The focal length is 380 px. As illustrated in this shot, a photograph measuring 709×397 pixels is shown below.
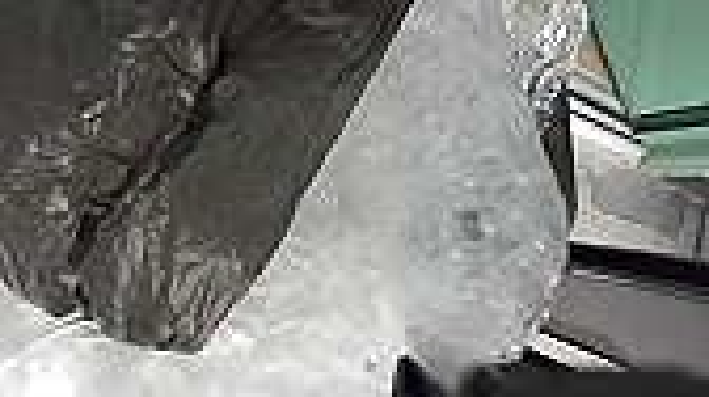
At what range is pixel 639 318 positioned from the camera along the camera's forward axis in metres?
0.234

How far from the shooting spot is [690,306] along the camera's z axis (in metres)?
0.219

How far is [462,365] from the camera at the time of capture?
11.6cm

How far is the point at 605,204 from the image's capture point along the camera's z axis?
96.9cm

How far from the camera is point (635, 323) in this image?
0.774ft

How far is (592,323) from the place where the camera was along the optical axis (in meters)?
0.252

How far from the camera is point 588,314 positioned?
0.252 metres

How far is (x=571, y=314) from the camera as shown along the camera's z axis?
0.262 m
